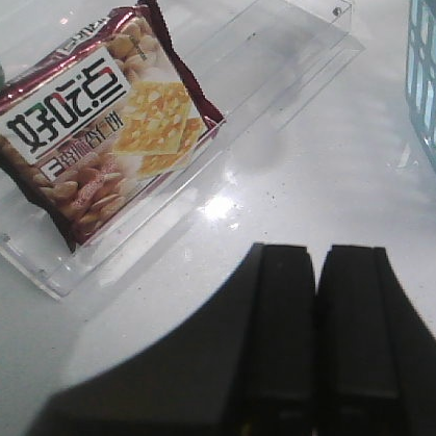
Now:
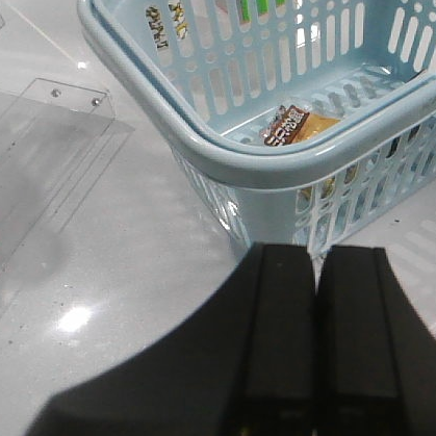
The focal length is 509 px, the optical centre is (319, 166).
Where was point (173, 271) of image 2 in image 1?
[378, 200]
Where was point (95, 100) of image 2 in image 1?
[337, 9]
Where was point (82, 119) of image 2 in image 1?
[318, 26]
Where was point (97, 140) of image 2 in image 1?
[328, 51]
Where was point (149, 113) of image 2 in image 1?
out of view
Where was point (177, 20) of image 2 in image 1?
out of view
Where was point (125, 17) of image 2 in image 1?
out of view
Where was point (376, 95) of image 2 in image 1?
out of view
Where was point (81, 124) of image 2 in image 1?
[316, 31]
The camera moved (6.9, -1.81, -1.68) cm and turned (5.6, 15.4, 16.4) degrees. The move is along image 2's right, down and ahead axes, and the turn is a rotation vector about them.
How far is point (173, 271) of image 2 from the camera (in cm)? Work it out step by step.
Match in image 1: (378, 200)
Lens distortion: small
With the camera's turn undone = (378, 200) rotated by (-5.6, -15.4, -16.4) degrees = (257, 252)
Disparity in x = 257 - 173 = 84 px
Pixels from centre = 257 - 319 = -62 px
Depth = (focal length * move right - pixels from centre * move ahead) / disparity = (509 * 6.9 - (-62) * (-1.68)) / 84 = (3512.1 - 104.16) / 84 = 3407.94 / 84 = 40.6 cm
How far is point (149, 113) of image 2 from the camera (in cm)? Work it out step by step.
Match in image 1: out of view, so can't triangulate
Estimated depth ~ 28.2 cm
